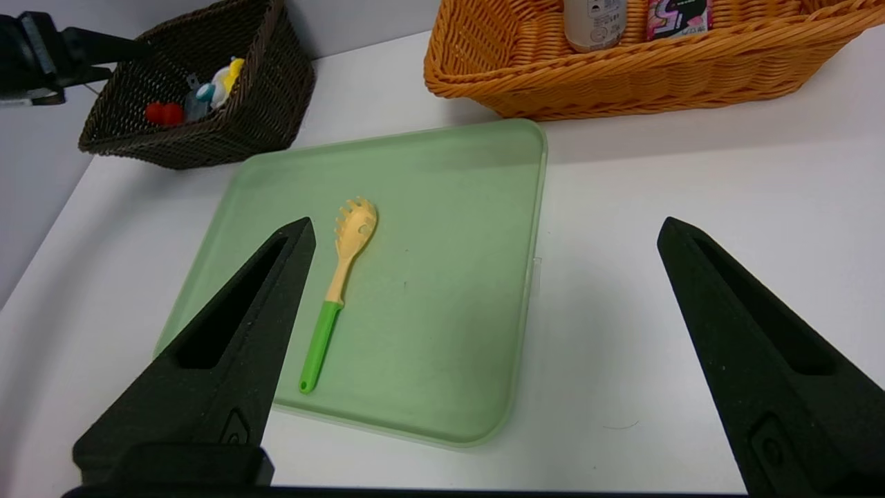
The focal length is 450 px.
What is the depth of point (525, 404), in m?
0.294
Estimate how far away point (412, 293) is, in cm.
36.8
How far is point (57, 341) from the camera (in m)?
0.549
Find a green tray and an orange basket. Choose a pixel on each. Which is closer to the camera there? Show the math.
Green tray: pixel (425, 346), depth ≈ 34.1 cm
Orange basket: pixel (776, 32), depth ≈ 25.0 cm
Compare the depths: 25.0 < 34.1
Closer: orange basket
